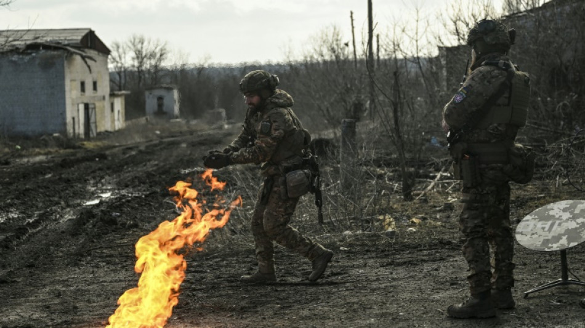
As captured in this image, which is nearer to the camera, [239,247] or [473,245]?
[473,245]

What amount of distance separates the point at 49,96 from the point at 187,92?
3937cm

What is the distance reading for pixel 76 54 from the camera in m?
34.9

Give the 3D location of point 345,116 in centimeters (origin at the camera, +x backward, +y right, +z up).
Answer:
(-2369, 185, 167)

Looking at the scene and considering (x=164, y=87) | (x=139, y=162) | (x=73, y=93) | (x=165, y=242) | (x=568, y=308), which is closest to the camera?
(x=568, y=308)

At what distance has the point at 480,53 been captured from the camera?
17.4 ft

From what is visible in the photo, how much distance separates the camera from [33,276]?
729 centimetres

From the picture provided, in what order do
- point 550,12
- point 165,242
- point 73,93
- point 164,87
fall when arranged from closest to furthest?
point 165,242 → point 550,12 → point 73,93 → point 164,87

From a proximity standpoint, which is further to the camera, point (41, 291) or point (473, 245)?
point (41, 291)

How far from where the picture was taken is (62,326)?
208 inches

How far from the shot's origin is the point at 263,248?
655 centimetres

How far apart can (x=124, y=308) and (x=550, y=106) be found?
1361 centimetres

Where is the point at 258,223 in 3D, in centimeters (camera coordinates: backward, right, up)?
(-652, -33, -57)

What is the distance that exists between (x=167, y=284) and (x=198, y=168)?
9399 mm

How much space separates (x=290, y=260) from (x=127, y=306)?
111 inches

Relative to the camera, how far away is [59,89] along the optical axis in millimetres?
32938

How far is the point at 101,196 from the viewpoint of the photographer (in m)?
14.4

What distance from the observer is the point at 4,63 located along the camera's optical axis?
3253 cm

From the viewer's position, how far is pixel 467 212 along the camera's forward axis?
5.20 meters

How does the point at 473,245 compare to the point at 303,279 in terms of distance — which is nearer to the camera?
the point at 473,245

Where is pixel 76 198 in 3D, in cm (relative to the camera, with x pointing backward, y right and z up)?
(-1399, -445, -71)

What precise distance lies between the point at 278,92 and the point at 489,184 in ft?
7.60

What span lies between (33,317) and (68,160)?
16068mm
